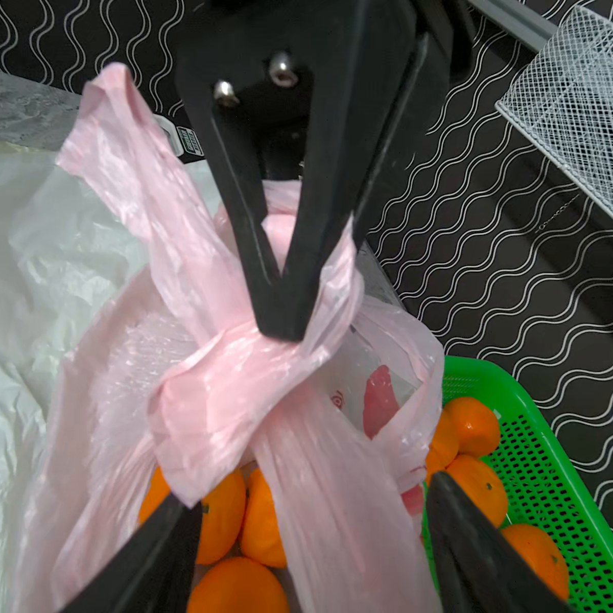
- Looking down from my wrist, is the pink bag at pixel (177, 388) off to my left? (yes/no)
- Yes
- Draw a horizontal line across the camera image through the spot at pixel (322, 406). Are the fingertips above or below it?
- Below
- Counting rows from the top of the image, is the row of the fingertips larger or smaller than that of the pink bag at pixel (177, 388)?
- Larger
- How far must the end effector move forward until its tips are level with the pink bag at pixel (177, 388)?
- Approximately 1.3 centimetres
